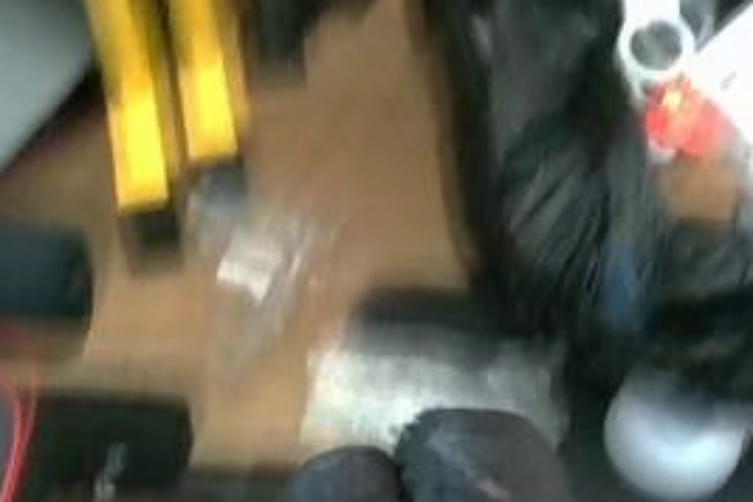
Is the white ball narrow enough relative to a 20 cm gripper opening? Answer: yes
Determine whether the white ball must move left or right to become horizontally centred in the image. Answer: left
